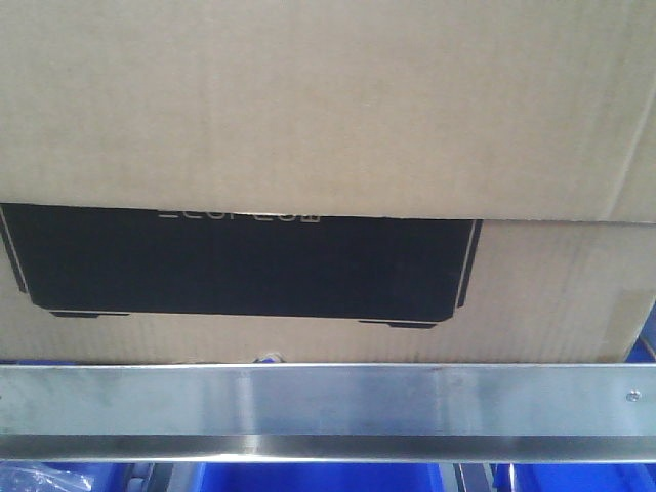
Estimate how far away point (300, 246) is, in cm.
27.3
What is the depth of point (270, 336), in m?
0.30
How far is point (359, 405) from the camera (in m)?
0.33
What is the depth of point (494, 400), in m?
0.32
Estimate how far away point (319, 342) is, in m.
0.31
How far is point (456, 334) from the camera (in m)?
0.30
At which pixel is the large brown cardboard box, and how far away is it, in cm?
(478, 188), 24.0 cm
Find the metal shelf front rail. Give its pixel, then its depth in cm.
(202, 408), 33.0 cm
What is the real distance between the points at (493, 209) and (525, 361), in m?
0.12
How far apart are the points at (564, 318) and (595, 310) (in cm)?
1.8
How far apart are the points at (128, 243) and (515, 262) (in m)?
0.21
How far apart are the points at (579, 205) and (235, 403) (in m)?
0.24
